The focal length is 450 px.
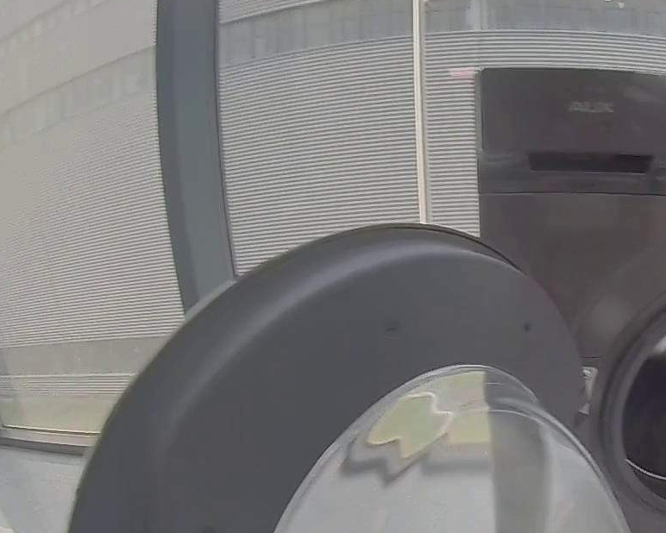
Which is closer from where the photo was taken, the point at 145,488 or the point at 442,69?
the point at 145,488

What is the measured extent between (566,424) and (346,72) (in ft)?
3.26

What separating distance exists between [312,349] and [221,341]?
0.130ft

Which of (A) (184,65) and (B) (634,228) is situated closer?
(B) (634,228)

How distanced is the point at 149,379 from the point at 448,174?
0.96 metres

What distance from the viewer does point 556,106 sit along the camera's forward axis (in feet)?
1.23

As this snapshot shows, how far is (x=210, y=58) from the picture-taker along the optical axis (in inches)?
47.36

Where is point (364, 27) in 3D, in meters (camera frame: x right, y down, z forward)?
(0.042, -0.576, 1.072)

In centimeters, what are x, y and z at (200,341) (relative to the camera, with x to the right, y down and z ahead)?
(-5.6, 2.9, 19.3)

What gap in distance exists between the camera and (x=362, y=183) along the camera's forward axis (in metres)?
1.13

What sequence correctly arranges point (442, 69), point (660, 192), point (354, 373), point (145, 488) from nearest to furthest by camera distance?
point (145, 488)
point (354, 373)
point (660, 192)
point (442, 69)

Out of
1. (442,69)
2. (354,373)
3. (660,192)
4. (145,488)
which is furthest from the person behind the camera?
(442,69)

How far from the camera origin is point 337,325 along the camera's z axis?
21.3cm

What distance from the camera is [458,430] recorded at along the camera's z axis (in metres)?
0.24

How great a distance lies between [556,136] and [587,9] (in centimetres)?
78.0

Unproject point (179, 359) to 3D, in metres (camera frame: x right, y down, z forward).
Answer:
(-0.064, 0.035, 0.189)

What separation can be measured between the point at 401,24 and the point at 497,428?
3.411 ft

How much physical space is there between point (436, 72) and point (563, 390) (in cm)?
89.1

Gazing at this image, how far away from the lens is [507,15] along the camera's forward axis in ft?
3.10

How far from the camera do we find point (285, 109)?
46.26 inches

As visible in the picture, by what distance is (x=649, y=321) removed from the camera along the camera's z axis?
37.3 centimetres

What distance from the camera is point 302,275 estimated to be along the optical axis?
0.22 m

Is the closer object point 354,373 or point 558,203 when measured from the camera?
point 354,373
